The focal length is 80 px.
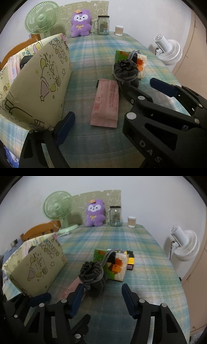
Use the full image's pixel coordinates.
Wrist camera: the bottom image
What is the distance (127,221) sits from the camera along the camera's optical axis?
0.535 metres

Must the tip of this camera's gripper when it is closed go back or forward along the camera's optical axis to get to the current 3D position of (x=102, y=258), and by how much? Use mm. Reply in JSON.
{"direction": "forward", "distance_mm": 34}

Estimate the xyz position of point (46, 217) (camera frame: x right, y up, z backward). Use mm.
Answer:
(-383, 329, -369)

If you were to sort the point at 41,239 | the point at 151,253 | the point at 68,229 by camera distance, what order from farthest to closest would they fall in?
the point at 68,229
the point at 151,253
the point at 41,239

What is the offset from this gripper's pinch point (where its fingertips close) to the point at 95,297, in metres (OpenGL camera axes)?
(-0.016, -0.025, -0.015)

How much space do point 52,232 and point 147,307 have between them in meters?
0.946

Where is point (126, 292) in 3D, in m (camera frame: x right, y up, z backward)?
(0.029, -0.033, -0.092)

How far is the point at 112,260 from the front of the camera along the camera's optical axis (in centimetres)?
15.6

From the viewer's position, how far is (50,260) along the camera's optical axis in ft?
0.507

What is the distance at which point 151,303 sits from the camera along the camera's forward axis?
11.9 cm

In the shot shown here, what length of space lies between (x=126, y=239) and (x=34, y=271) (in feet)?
1.109

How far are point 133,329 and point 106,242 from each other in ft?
0.956

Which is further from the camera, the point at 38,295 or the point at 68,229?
the point at 68,229

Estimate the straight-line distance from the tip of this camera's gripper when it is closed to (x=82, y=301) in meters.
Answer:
0.053

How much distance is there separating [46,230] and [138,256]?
90.9 cm

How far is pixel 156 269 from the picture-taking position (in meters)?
0.180

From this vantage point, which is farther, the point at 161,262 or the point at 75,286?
the point at 161,262

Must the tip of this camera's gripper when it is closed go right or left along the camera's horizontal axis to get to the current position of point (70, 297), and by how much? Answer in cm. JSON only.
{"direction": "left", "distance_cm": 3.8}

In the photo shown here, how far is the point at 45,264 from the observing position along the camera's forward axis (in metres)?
0.141

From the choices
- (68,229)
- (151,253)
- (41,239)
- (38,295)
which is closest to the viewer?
(38,295)

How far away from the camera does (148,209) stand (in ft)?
1.395

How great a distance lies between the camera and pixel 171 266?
18.1 centimetres

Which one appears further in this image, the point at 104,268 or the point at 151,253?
the point at 151,253

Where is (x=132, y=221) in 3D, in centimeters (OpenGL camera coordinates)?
(19.0, 28.0, -42.9)

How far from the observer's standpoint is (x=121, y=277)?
153 millimetres

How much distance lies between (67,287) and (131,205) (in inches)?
25.25

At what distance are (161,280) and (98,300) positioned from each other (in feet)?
0.509
